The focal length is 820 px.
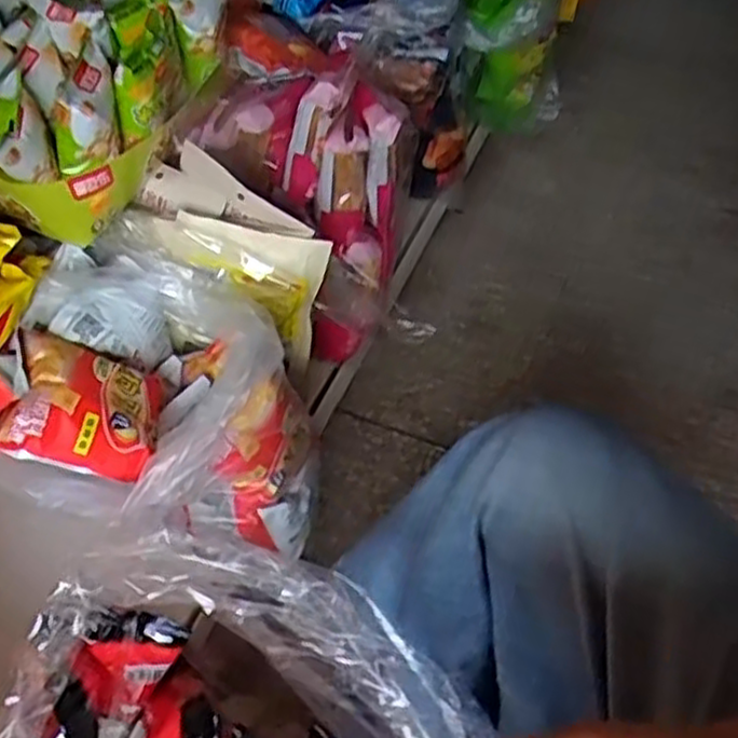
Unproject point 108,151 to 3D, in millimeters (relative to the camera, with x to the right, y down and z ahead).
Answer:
(-219, -183, 666)

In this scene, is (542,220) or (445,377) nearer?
(445,377)

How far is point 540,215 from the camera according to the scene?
1288mm

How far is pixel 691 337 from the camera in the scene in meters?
1.132

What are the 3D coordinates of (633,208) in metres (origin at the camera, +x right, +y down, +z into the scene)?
(0.410, -0.251, 1.287)

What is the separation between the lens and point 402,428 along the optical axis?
1.053 meters

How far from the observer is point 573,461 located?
0.544 m

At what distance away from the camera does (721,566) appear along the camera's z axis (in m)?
0.515

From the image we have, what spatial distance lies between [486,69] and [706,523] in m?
0.753

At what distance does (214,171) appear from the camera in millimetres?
735

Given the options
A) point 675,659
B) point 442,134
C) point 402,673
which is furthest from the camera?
point 442,134

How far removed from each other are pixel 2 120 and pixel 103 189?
0.104 meters

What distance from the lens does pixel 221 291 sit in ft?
2.402

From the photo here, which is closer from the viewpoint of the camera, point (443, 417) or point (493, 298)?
point (443, 417)

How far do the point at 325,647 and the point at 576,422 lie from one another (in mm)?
223

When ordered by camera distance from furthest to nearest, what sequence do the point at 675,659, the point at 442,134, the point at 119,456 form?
the point at 442,134
the point at 119,456
the point at 675,659

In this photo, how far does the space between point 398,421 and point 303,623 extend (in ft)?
1.725

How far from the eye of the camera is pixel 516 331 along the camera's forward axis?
1.150 meters

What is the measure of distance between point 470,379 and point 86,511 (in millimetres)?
594

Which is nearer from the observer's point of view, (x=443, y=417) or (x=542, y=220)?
(x=443, y=417)

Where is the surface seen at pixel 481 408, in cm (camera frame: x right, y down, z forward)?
(14.6, 5.0, 109.1)

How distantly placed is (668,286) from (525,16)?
0.431m

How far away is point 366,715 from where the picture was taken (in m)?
0.539
